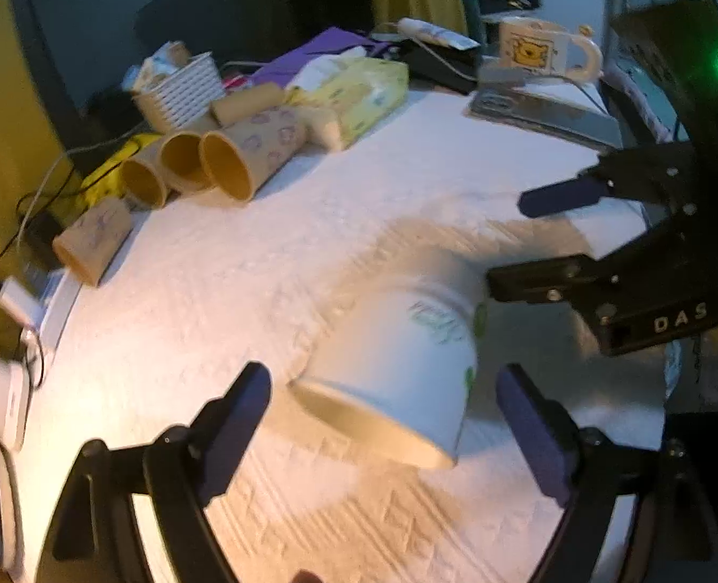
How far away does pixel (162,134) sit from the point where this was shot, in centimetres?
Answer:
35 centimetres.
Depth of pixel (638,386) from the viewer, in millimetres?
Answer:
127 millimetres.
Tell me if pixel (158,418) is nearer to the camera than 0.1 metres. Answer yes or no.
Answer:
No.
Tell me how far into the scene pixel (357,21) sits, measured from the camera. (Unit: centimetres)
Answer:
77 centimetres.
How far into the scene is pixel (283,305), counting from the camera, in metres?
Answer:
0.21 metres.
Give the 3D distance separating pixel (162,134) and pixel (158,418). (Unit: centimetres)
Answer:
37 centimetres.
